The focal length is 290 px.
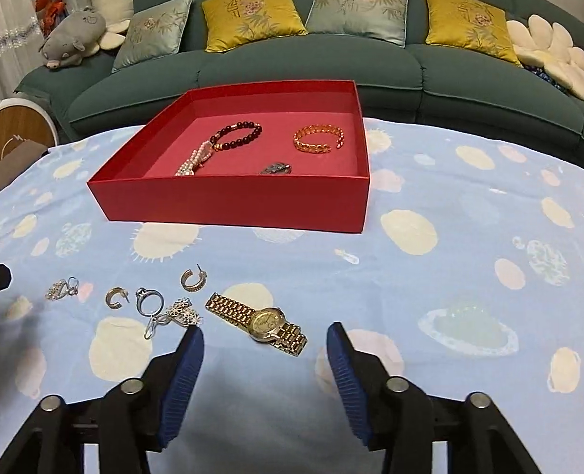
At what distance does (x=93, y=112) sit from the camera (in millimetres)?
917

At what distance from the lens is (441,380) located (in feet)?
0.432

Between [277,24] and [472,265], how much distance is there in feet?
3.870

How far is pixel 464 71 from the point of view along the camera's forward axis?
2.227ft

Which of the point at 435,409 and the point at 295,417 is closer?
the point at 435,409

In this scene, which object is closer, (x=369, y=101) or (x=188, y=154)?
(x=188, y=154)

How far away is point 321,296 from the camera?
0.178 metres

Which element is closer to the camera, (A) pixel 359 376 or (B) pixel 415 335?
(A) pixel 359 376

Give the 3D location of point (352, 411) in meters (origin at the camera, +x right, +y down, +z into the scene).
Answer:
(0.020, 0.053, 0.077)

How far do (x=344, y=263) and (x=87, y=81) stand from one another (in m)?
1.504

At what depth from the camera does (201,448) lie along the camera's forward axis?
4.51 inches

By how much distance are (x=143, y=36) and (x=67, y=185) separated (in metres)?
1.187

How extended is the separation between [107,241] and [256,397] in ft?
0.642

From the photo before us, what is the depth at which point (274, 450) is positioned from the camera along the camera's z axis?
115 mm

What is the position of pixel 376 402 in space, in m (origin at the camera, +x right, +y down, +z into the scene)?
(0.025, 0.045, 0.070)

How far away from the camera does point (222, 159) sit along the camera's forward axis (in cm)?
30.8

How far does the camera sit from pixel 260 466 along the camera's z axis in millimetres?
108

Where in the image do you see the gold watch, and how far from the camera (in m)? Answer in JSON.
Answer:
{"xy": [263, 321], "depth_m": 0.164}
